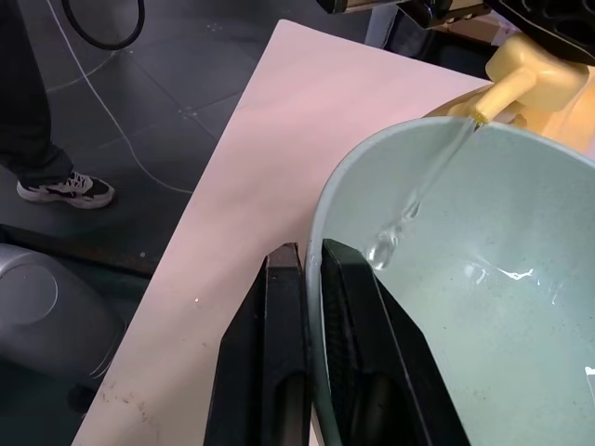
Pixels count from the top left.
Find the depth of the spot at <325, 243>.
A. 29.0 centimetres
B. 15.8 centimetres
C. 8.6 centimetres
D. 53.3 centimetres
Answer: C
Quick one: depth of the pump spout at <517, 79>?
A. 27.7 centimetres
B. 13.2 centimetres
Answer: B
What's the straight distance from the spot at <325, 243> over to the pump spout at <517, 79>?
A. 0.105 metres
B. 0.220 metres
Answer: A
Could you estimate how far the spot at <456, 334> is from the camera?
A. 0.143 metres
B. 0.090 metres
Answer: A
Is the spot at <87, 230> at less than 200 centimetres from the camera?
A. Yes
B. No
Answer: A
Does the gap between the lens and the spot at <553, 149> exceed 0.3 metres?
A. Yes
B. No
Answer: B
